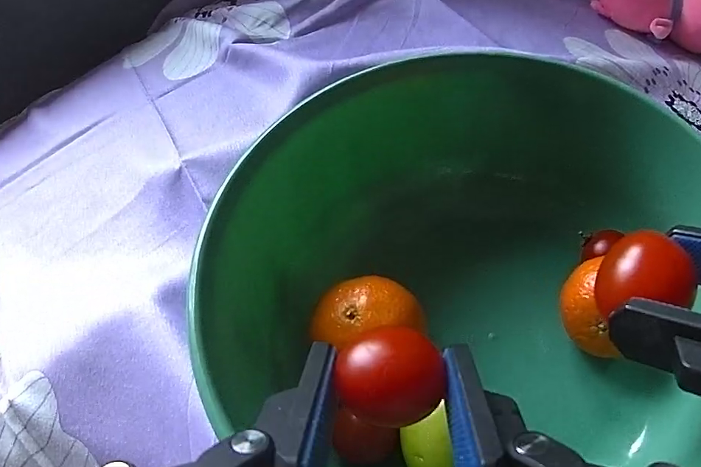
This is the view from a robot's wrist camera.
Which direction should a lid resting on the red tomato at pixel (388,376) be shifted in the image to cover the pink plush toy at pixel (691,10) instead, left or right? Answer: right
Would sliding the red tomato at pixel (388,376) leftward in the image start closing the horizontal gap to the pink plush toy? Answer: no
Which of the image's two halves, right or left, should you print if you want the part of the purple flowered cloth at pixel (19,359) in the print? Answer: left
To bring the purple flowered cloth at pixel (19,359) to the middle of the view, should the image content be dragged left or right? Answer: right
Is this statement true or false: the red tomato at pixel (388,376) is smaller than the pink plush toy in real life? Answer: true
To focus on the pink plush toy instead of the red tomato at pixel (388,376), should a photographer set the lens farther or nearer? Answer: farther
